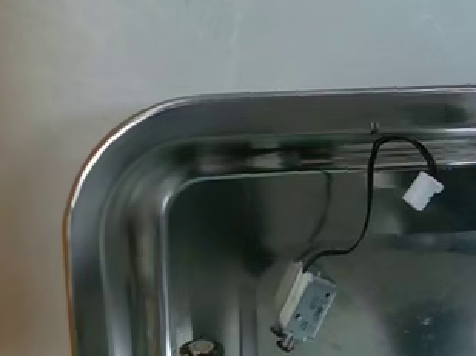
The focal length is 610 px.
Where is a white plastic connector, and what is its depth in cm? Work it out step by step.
Location: (424, 187)
Edge pixels: (410, 206), (433, 177)
Span in pixels = √((433 - 410)² + (206 - 177)²) = 37 px
Physical span ≈ 1.2 cm
Distance from the camera = focal length × physical span / span in pixels = 610 × 1.2 / 37 = 19.8 cm
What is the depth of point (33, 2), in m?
0.19
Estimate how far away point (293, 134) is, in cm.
16.8
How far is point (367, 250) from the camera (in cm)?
20.5
